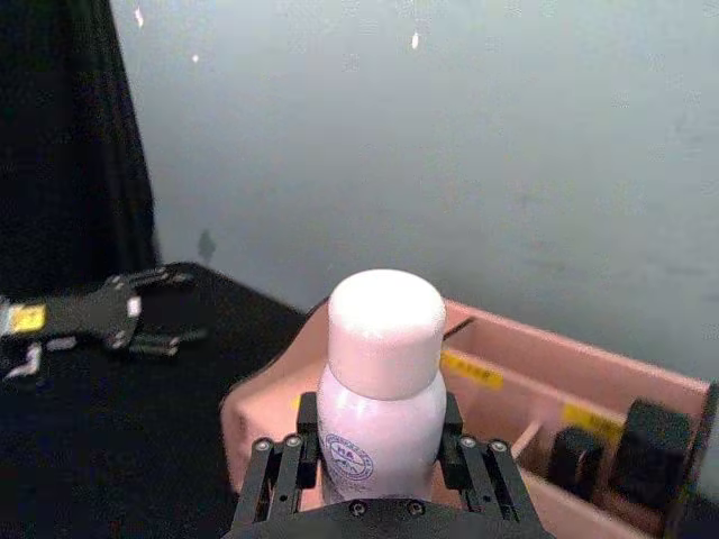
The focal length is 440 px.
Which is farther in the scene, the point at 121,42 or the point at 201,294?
the point at 121,42

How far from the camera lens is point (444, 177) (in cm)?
45.8

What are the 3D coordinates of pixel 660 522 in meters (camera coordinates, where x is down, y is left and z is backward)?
(0.128, -0.153, -0.221)

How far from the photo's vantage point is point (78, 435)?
1.411 ft

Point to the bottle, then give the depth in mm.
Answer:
(381, 381), 118 mm

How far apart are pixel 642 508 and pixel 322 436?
0.641 feet

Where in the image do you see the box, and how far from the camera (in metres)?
[504, 387], 0.310 metres

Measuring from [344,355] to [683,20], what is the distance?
34.3 centimetres

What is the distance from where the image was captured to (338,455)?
0.435 feet

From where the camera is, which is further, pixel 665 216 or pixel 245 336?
pixel 245 336

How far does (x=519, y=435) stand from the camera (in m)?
0.311

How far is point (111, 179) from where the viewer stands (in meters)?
0.909

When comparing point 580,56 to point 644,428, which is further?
point 580,56

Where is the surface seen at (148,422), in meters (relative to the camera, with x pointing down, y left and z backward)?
(0.156, 0.212, -0.448)

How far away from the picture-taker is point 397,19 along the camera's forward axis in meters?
0.443

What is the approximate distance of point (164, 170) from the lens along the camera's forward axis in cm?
90.3

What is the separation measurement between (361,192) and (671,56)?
32.6 cm

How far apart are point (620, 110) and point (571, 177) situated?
6.2 centimetres

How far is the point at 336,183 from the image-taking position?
0.571 meters
